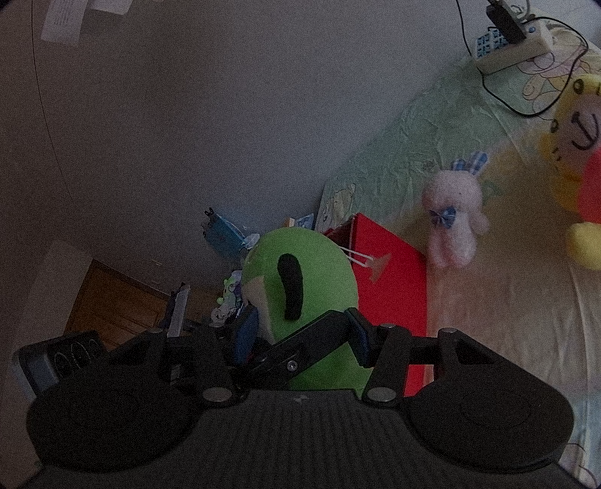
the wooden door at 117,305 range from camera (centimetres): 227
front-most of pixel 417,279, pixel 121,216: pixel 417,279
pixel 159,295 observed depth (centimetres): 254
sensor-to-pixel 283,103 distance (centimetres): 65
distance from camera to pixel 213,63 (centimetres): 56
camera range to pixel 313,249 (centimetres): 15
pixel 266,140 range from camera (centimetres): 76
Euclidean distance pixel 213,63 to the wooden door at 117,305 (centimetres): 256
